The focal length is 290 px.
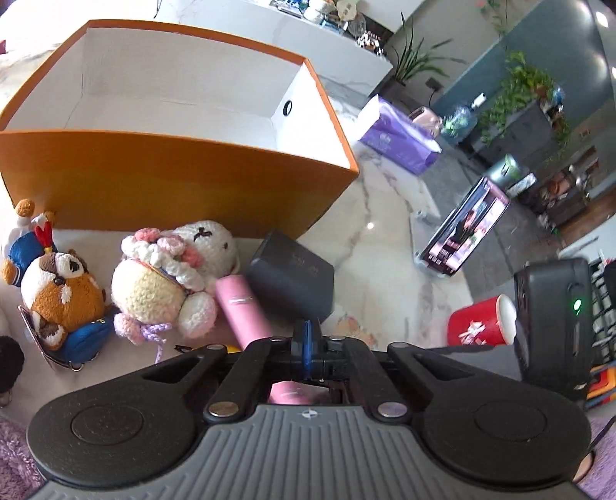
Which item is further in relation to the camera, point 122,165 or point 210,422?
point 122,165

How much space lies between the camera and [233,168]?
166 millimetres

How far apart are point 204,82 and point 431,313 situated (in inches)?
15.08

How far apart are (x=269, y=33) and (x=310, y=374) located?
1.458 m

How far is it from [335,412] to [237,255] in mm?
156

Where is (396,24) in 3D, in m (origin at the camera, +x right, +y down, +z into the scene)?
(0.480, -1.266, 1.090)

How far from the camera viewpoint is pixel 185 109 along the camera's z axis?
282 millimetres

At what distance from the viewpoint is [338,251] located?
29.5 centimetres

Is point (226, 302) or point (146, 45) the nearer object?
point (226, 302)

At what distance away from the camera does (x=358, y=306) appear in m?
0.273

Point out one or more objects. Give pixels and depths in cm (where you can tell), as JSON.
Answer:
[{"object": "pink case", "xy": [241, 308], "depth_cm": 16.2}, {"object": "open orange box", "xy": [154, 181], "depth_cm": 15.3}, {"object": "brown plush", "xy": [58, 292]}, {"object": "standing phone", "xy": [466, 231], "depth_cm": 30.7}, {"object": "purple tissue pack", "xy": [397, 142], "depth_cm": 41.3}, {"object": "red cup", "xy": [481, 321], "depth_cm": 27.5}]

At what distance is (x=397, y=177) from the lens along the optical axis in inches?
17.21

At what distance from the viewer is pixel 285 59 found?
10.13 inches

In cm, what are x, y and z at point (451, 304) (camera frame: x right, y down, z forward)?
(19.7, 6.1, 35.3)

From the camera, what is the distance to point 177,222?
19.9 cm

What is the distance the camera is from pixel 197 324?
150 mm

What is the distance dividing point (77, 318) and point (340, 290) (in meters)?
0.221
